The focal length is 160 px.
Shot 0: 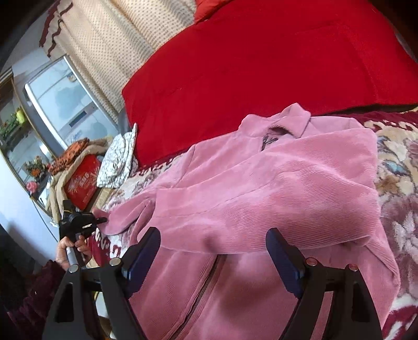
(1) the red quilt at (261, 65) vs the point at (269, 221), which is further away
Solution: The red quilt at (261, 65)
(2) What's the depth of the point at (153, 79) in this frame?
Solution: 60.1 centimetres
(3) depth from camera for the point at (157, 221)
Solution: 26.0 centimetres
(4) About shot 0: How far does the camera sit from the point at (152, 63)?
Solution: 57.9 centimetres
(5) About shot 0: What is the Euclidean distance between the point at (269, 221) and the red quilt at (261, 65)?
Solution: 44.0 centimetres
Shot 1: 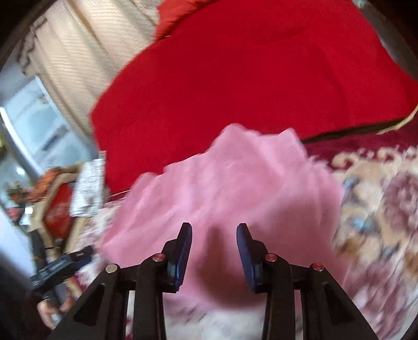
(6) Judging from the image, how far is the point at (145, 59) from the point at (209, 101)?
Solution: 36.7 centimetres
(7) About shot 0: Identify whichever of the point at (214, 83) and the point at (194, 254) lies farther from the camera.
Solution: The point at (214, 83)
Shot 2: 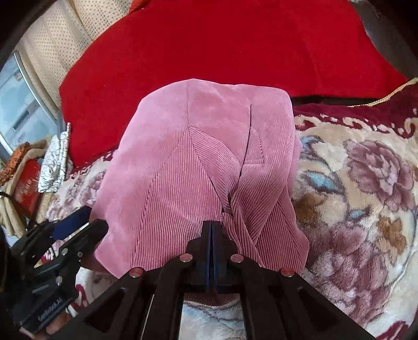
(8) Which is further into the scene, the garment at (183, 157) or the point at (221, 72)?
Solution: The point at (221, 72)
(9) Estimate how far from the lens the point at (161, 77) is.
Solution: 34.1 centimetres
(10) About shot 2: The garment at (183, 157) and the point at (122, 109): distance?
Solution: 42.7 centimetres
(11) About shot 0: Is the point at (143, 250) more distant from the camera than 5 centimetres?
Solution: Yes
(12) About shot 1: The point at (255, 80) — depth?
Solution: 32.2 centimetres
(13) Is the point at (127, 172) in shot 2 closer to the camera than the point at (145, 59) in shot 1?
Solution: Yes
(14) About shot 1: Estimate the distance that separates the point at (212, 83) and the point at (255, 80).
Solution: 12.0 centimetres
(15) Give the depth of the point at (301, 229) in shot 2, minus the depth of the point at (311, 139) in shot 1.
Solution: -17.0 centimetres
